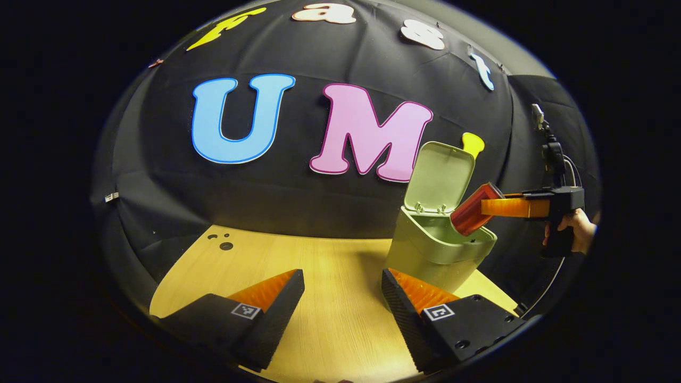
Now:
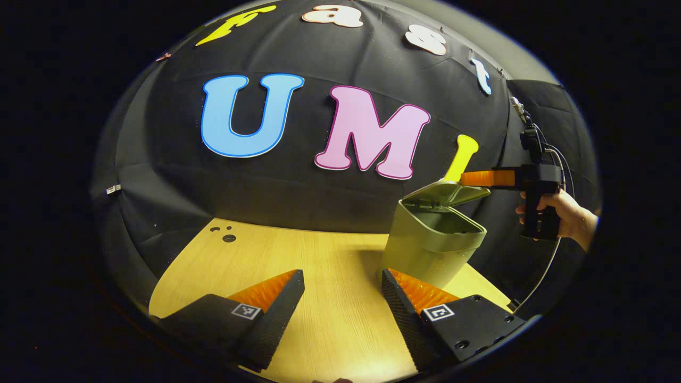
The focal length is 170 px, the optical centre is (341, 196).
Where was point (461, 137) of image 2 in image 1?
[465, 135]
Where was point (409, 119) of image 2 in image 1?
[410, 117]
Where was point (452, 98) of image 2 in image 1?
[454, 94]
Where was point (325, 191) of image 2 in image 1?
[323, 196]
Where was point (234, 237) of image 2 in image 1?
[231, 245]
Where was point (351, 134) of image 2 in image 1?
[348, 135]
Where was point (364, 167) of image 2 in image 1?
[363, 170]
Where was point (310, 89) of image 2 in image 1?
[302, 89]
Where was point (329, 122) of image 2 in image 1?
[324, 123]
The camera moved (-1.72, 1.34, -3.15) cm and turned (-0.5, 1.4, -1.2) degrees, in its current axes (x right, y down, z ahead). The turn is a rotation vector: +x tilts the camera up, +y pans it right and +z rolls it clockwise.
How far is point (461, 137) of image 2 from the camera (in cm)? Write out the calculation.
In image 1: (465, 135)
Lens distortion: too large to triangulate
Depth: about 49.6 cm
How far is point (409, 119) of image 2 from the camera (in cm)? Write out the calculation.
In image 1: (410, 117)
Lens distortion: too large to triangulate
Depth: about 46.7 cm
